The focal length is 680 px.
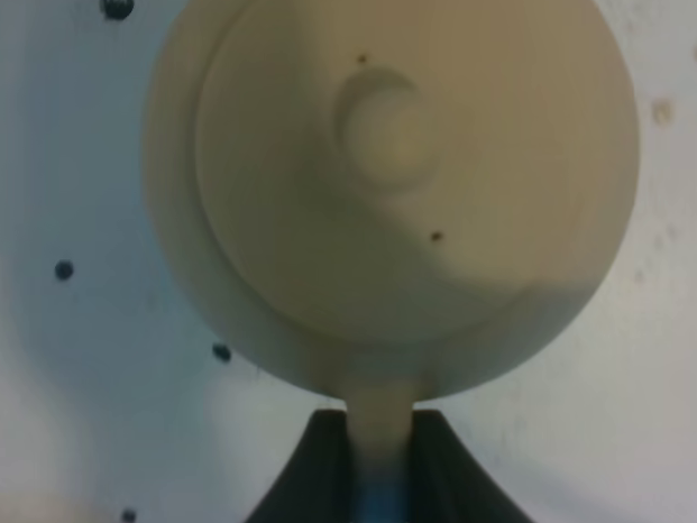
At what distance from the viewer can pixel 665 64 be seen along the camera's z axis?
0.191 m

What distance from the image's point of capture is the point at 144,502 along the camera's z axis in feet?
0.799

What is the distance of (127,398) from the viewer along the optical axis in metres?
0.236

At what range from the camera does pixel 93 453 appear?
0.798 ft

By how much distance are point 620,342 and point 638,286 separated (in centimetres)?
1.8

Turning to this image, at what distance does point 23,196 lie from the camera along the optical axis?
0.223 m

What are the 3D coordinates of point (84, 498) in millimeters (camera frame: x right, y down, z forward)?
(-94, 85, 246)

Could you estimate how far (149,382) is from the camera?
0.233 metres

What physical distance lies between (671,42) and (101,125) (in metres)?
0.168

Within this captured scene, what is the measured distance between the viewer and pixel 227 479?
241mm

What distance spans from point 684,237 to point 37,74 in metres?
0.203

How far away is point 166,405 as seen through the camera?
9.23 inches

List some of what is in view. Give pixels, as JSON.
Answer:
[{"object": "teapot", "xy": [391, 180]}]

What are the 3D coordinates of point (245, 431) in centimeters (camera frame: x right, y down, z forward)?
(-3.5, 5.8, 23.3)

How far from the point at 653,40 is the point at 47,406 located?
0.225m
